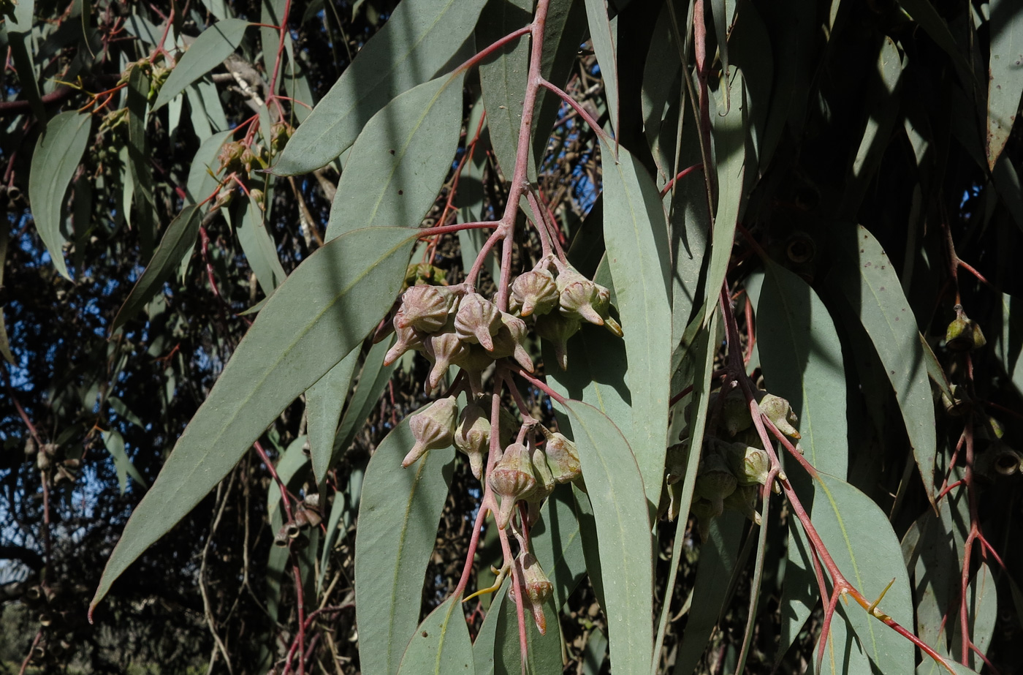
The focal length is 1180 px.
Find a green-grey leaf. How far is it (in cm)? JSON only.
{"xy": [271, 372], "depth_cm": 32.9}
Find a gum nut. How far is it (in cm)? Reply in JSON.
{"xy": [432, 428], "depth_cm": 33.3}
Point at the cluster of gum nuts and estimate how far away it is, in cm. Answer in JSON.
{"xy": [477, 352], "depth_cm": 32.8}
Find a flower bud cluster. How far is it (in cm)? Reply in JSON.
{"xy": [457, 332], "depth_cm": 32.3}
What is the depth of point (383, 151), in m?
0.394
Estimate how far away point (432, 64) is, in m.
0.426
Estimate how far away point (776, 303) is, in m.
0.429
